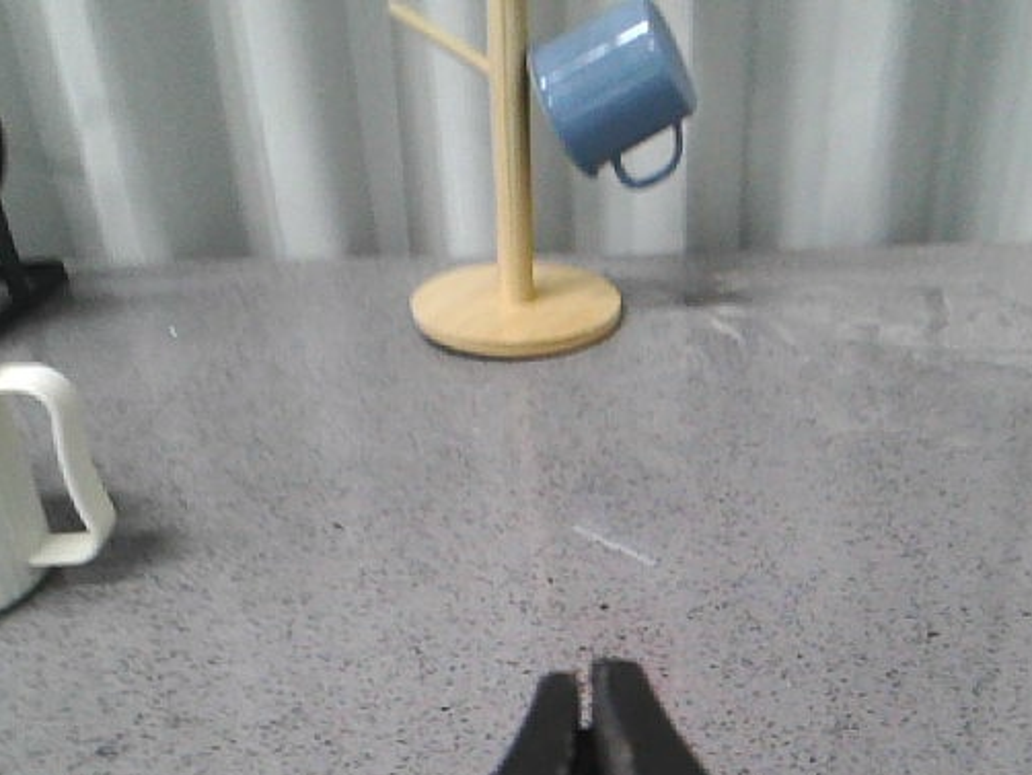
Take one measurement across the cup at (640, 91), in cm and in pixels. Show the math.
Physical size ≈ 7.6 cm
Edge pixels: (558, 133), (686, 68)
Size in pixels = √((686 - 558)² + (133 - 68)²) = 144 px
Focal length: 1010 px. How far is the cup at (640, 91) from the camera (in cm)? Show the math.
Distance from the camera = focal length · physical size / size in pixels = 1010 · 7.6 / 144 = 53.3 cm
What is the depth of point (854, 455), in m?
0.46
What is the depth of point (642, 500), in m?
0.43
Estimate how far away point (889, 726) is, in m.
0.31
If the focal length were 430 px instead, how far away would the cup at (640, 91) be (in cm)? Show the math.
Distance from the camera = focal length · physical size / size in pixels = 430 · 7.6 / 144 = 22.7 cm
